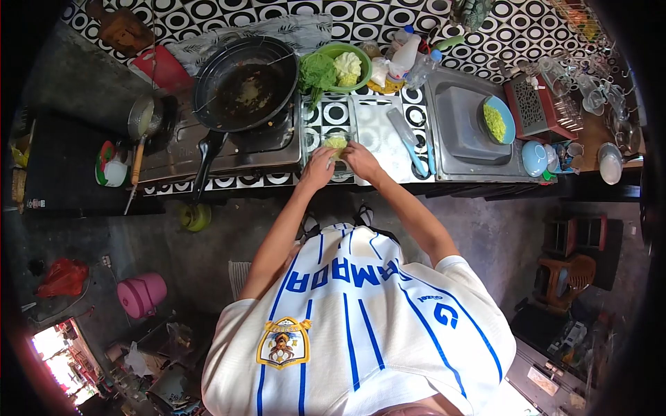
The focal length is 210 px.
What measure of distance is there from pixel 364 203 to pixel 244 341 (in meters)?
1.38

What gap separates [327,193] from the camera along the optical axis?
1548 mm

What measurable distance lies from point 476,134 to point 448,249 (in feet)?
1.98

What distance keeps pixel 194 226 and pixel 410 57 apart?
158.1cm

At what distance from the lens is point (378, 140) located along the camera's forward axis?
27.74 inches

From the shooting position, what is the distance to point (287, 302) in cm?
27.2

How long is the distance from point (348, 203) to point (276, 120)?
1037mm

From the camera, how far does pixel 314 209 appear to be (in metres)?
1.52

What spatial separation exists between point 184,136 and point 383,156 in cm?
87.9

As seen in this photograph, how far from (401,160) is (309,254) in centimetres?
47.8

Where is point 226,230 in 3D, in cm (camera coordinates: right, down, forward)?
(-84.6, 23.6, 156.3)

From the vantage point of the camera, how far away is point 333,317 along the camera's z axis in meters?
0.23

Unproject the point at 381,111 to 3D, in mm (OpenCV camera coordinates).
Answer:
(179, -320, 701)

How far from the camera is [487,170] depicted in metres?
0.74

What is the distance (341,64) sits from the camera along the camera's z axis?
24.89 inches

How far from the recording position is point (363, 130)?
27.56 inches

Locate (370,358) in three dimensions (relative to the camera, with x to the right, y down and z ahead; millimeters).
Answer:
(39, 160, 171)

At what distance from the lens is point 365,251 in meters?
0.42
